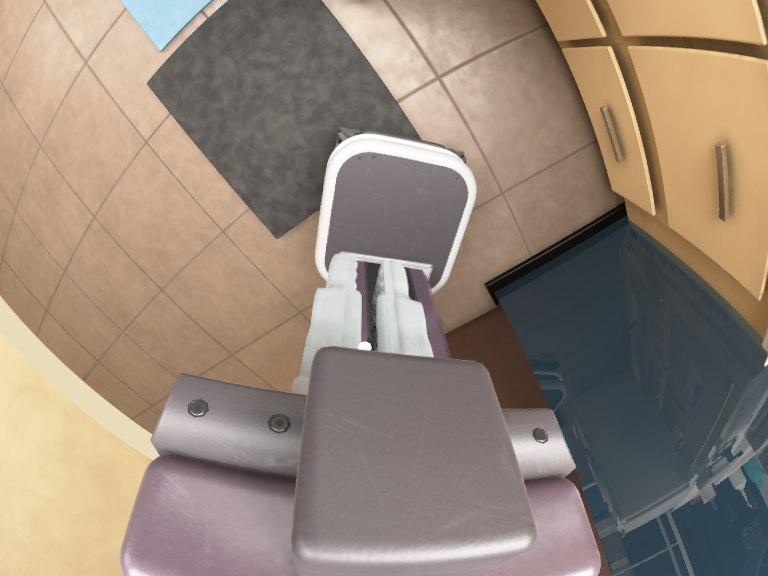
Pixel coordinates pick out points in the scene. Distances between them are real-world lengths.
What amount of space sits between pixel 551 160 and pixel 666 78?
60.2cm

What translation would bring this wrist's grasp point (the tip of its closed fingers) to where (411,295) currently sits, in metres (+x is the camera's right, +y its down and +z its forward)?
(0.077, 0.021, 0.681)

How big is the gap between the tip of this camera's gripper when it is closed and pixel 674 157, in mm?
870

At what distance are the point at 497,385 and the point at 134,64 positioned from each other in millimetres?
1685

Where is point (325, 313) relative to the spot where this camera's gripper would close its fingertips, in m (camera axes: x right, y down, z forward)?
(-0.010, 0.011, -0.047)

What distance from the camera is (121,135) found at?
0.888m

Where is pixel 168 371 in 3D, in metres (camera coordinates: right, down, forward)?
(-1.157, 0.448, 1.546)

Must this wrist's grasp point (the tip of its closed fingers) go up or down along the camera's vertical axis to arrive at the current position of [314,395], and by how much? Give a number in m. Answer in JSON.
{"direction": "down", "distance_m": 0.018}

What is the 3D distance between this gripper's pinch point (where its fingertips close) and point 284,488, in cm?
11.3

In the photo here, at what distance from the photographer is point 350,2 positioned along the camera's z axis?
74.5cm

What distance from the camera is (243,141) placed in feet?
3.135

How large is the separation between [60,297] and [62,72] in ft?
3.786

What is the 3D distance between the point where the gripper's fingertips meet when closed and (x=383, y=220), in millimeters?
747

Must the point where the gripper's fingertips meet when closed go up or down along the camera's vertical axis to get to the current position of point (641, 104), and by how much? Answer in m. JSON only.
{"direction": "up", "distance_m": 0.474}

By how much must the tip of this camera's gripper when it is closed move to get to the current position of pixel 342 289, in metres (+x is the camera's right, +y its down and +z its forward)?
(-0.006, 0.003, -0.034)

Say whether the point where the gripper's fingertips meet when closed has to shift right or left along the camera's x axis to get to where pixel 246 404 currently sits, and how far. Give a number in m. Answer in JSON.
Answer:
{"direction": "left", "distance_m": 0.020}

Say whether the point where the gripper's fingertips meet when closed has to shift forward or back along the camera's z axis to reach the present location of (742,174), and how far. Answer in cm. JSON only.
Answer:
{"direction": "forward", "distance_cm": 20.6}

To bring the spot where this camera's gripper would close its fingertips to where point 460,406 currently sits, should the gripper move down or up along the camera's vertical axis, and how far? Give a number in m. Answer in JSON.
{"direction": "down", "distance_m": 0.021}

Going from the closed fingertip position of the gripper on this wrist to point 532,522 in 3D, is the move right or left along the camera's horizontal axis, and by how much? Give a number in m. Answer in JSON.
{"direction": "right", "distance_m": 0.029}

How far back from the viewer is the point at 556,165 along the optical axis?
1.048 meters
